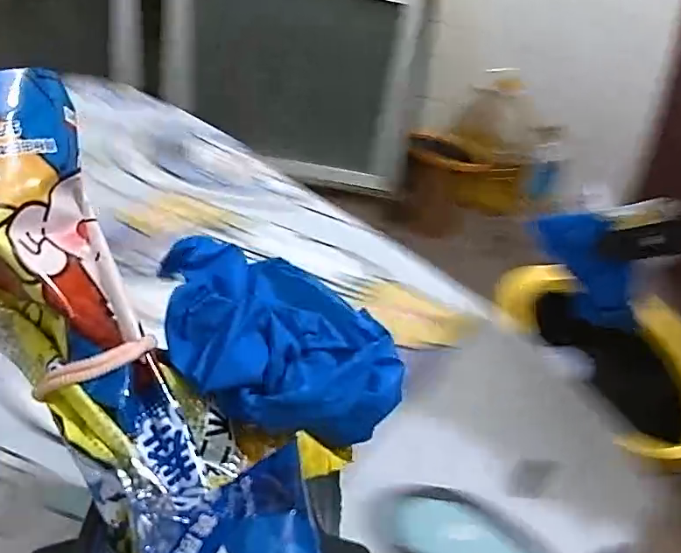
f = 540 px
What's farther from the viewpoint: pixel column 263, row 102 or pixel column 637, row 459?

Pixel column 263, row 102.

How far from the camera would you say the shiny snack bag located at column 24, row 264 is?

9.6 centimeters.

Could you estimate how much farther pixel column 619, row 117 is from the camera than pixel column 462, row 251?

33.5 centimeters.

From this vantage point, how far off is pixel column 615, row 545?

23.6 centimeters.

Would pixel column 454, row 255 be farther from the viewpoint than pixel column 465, row 444?

Yes.

How far apart, point to point, are pixel column 454, row 255 and pixel column 465, row 444?

134.2 centimeters.

I want to know how far the shiny snack bag located at column 24, row 264 is from pixel column 462, row 251.

157.7 centimeters.

